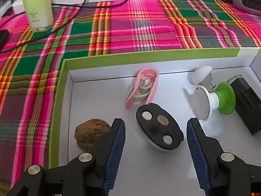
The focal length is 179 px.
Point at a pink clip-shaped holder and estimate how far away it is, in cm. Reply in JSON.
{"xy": [142, 87], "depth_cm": 17.1}
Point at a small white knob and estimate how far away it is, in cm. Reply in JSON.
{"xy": [201, 74], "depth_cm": 18.4}
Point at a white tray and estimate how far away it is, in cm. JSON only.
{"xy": [144, 184], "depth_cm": 12.5}
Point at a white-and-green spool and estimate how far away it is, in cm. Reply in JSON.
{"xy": [215, 101], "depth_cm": 15.6}
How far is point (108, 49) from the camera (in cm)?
22.9
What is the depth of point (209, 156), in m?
0.079
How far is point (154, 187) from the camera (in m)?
0.124
